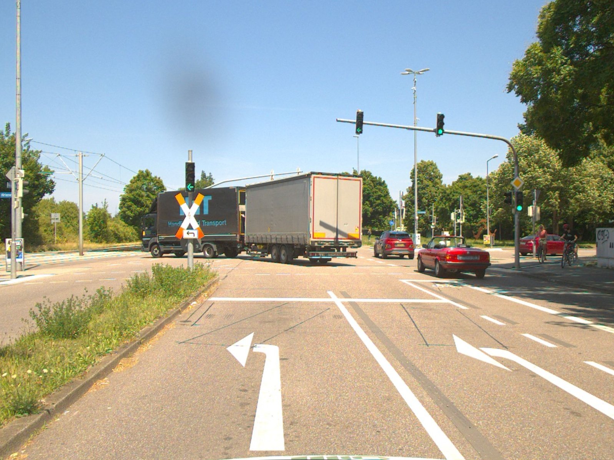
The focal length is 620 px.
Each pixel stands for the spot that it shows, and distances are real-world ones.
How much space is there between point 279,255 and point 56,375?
76.9ft

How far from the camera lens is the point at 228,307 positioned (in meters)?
12.1

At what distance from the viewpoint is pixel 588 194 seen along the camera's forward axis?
58558 millimetres

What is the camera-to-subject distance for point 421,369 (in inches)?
272

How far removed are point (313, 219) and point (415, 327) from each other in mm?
15852

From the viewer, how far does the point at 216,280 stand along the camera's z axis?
1695 cm

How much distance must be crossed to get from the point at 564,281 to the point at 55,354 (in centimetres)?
1640

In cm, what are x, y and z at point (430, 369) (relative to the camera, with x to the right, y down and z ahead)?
(136, 147, 684)

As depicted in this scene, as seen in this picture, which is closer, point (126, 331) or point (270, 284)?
point (126, 331)

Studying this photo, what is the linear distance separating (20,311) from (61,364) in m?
6.52

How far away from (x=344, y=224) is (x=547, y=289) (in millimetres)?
10800

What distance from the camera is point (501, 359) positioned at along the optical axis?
24.4 ft

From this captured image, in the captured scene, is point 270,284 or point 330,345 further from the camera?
point 270,284

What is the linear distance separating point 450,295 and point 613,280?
6.46 metres

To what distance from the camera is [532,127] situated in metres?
25.3

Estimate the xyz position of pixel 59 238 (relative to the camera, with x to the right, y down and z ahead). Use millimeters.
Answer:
(-25423, 826, 63602)

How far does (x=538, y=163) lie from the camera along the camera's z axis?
63605 mm

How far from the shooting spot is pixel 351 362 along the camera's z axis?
7164mm

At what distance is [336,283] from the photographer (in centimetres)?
1736

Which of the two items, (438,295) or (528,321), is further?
(438,295)

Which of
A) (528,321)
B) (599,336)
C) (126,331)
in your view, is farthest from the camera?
(528,321)

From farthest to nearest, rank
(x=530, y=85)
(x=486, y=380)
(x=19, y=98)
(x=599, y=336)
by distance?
1. (x=19, y=98)
2. (x=530, y=85)
3. (x=599, y=336)
4. (x=486, y=380)

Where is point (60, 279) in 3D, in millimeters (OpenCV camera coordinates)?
(-7902, 1519, 19903)
